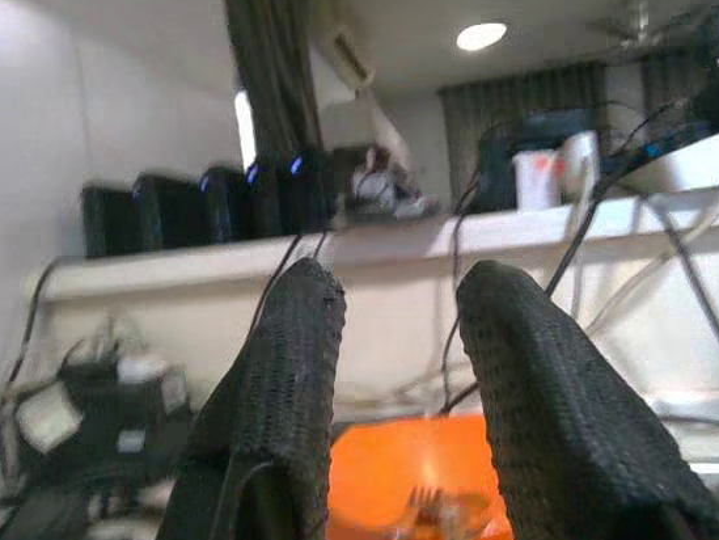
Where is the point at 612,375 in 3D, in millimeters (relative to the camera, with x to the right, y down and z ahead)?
(33, 14, 68)

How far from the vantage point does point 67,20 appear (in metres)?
0.83

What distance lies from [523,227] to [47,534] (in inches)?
18.41

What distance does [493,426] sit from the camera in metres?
0.08

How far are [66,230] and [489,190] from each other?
613 mm

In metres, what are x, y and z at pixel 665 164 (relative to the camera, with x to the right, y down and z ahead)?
(0.284, -0.098, 0.482)

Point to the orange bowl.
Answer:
(396, 467)

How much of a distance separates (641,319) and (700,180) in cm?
14.9

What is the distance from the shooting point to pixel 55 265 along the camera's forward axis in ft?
2.32

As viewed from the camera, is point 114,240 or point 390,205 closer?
point 390,205

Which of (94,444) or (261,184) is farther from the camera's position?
(261,184)

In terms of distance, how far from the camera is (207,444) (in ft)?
0.21

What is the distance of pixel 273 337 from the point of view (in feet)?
0.24

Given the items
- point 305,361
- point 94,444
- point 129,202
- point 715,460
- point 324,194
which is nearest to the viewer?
point 305,361

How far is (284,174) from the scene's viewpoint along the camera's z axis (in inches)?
26.78

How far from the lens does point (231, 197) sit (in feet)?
2.33

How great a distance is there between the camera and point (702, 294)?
443 mm

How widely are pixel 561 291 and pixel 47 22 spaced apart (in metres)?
0.83
